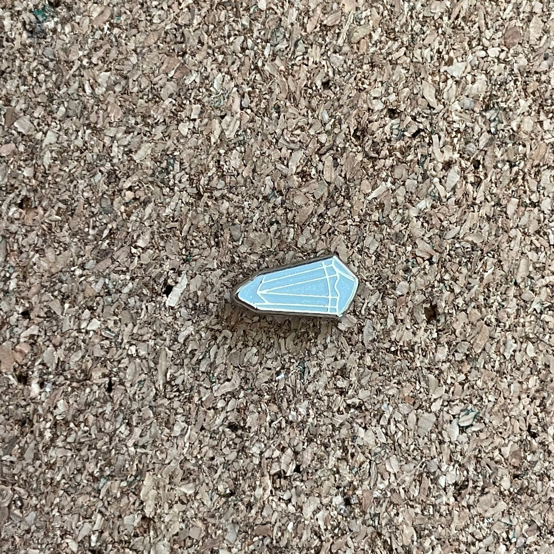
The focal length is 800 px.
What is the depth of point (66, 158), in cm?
12.6
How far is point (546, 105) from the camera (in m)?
0.137
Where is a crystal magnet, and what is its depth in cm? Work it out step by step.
Position in the image: (300, 288)
Opposite edges: (231, 295), (357, 284)
Span in pixels = sqrt((357 - 231)^2 + (295 - 284)^2) = 126 px
True span ≈ 2.0 cm
Distance from the camera = focal length * true span / span in pixels = 800 * 2.0 / 126 = 12.7 cm
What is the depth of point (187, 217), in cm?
12.9
